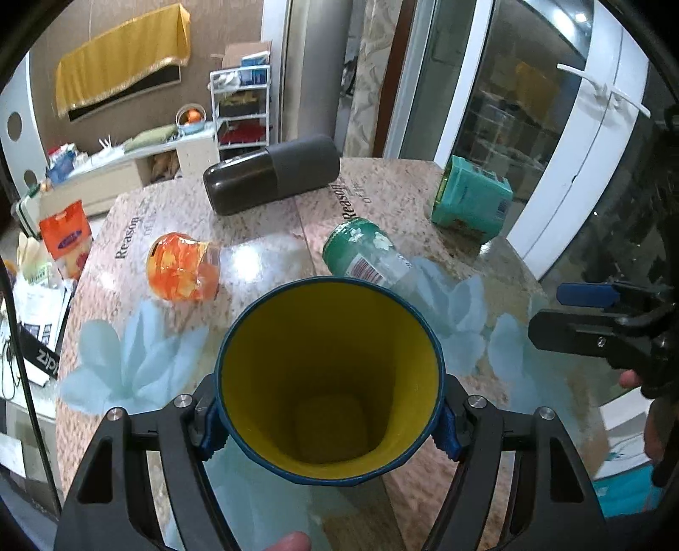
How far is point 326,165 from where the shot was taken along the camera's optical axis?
12.87 inches

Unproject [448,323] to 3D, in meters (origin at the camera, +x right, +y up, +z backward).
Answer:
(0.120, -0.044, -0.254)

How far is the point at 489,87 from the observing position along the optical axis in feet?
4.00

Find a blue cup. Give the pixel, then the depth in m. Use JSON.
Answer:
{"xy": [329, 382], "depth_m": 0.158}

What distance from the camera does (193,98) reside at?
4.100 ft

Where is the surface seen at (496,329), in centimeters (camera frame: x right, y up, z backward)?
(18.6, -5.5, -25.4)

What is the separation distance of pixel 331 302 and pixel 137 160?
74.14 inches

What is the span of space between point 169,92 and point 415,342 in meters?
2.04

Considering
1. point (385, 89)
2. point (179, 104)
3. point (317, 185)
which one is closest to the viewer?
point (317, 185)

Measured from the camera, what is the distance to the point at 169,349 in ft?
0.67

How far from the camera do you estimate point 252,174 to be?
287mm

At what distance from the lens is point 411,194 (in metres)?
0.40

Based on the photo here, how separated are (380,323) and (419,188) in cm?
37.8

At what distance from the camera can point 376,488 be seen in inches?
6.00

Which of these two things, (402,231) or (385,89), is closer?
(402,231)

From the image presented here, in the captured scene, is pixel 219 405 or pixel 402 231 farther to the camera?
pixel 402 231

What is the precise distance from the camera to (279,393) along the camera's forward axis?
13.1cm

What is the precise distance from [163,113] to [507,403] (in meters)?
2.17
